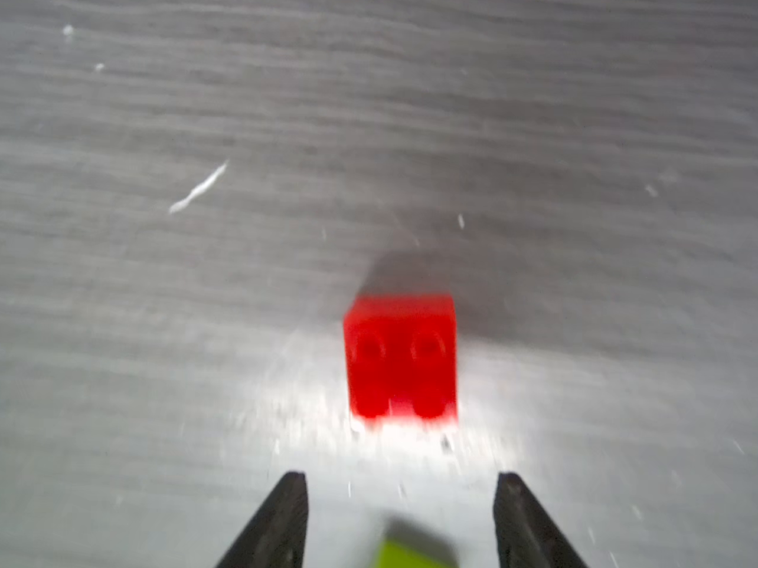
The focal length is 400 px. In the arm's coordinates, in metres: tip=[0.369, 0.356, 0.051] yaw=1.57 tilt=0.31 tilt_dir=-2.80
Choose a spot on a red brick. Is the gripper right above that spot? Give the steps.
Red brick: at (400, 358)
Going straight down, the gripper lands at: (427, 401)
Gap right in the image ~ -0.006 m
Gap up in the image ~ 0.023 m
Image right, in the arm's axes = (cos(yaw), sin(yaw)) = (cos(1.57), sin(1.57)) = (0.001, 1.000)
Image up, in the arm's axes = (-sin(yaw), cos(yaw)) = (-1.000, 0.001)
Move = gap right * image right + gap up * image up = -0.006 * (0.001, 1.000) + 0.023 * (-1.000, 0.001) = (-0.023, -0.006) m
Goal = tip + move = (0.369, 0.356) + (-0.023, -0.006) = (0.346, 0.350) m
Length of the move = sqrt((-0.023)**2 + (-0.006)**2) = 0.024 m
Lined up (within 0.02 m)? 0.024 >= 0.02, so no
